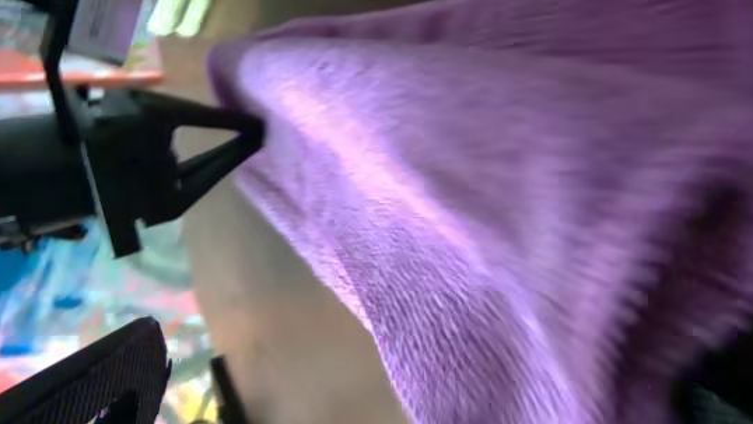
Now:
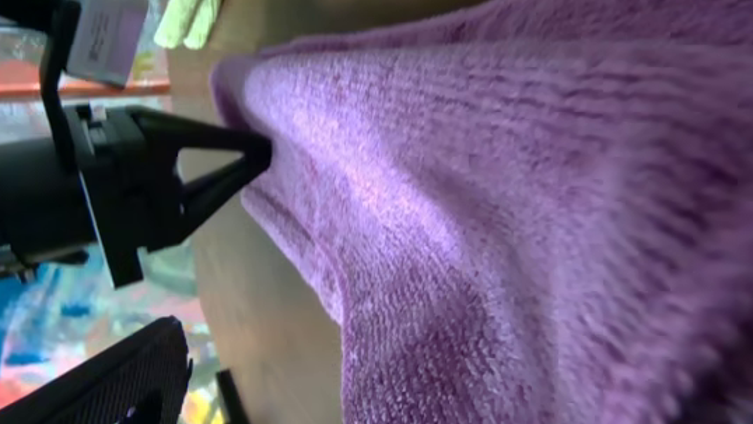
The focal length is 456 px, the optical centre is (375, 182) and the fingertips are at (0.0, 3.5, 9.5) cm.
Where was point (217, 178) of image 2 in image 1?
[213, 156]
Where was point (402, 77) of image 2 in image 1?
[382, 70]
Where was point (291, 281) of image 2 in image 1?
[284, 258]
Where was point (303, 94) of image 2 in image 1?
[294, 77]
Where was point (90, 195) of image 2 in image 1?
[91, 164]
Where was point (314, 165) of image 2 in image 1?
[305, 143]
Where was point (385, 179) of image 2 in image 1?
[368, 158]
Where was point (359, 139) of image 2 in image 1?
[346, 121]
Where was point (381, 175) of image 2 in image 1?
[364, 155]
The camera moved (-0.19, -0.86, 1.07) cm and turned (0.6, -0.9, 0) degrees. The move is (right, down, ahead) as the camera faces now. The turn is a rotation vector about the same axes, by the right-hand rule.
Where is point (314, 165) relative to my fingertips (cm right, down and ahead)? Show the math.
Same point in image 1: (305, 143)
Lens distortion: small
With the camera's turn undone = (305, 143) rotated by (-0.6, 0.9, 0) degrees = (312, 148)
Shift in y = 148 − 165 = -17 px
Pixels from centre = 148 − 182 = -34 px
Depth = (focal length × move down − pixels from centre × move ahead) ÷ shift = (456 × (-0.86) − (-34) × 1.07) ÷ (-17) = (-392.16 − (-36.38)) ÷ (-17) = -355.78 ÷ (-17) = 20.9 cm
Right of the camera = (x − centre x) × depth ÷ focal length = (314 − 375) × 20.9 ÷ 456 = -2.8 cm
Down from the camera = (y − centre y) × depth ÷ focal length = (165 − 182) × 20.9 ÷ 456 = -0.8 cm
From the fingertips = (right, down, depth) − fingertips = (-2.8, -0.8, 20.9) − (0.0, 3.5, 9.5) = (-2.8, -4.3, 11.4) cm
Is that point where the fingertips would close? no
